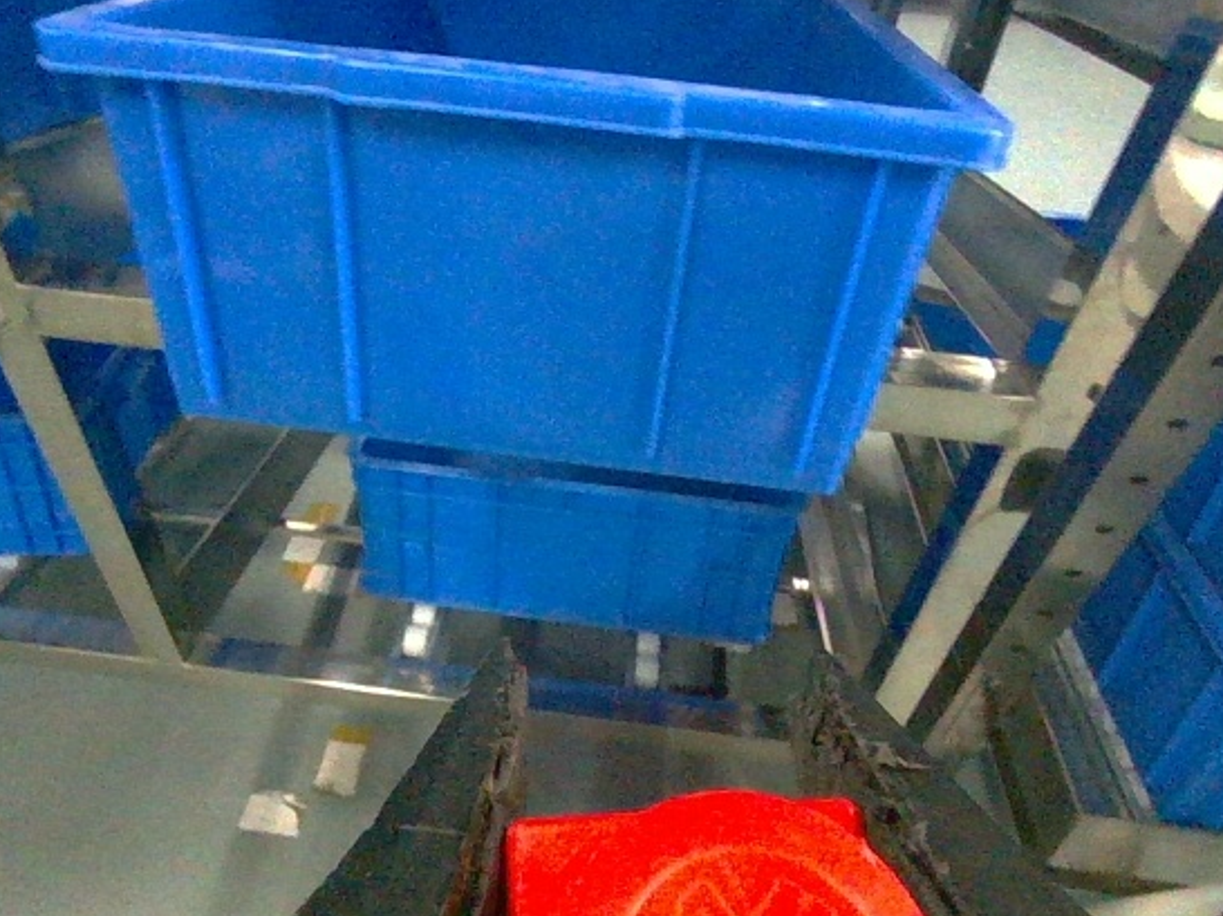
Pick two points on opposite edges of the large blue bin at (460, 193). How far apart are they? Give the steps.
Actual size ≈ 32.1 cm
Edges: (113, 149), (926, 253)
Size in pixels = √((926 − 113)² + (253 − 149)²) = 820 px
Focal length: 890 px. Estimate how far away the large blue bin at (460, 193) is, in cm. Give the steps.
Depth = focal length × actual size ÷ size in pixels = 890 × 32.1 ÷ 820 = 34.8 cm
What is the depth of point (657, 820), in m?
0.073
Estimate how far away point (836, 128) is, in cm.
30.5
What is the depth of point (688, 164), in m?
0.321
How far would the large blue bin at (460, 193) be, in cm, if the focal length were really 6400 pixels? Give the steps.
Depth = focal length × actual size ÷ size in pixels = 6400 × 32.1 ÷ 820 = 250.5 cm
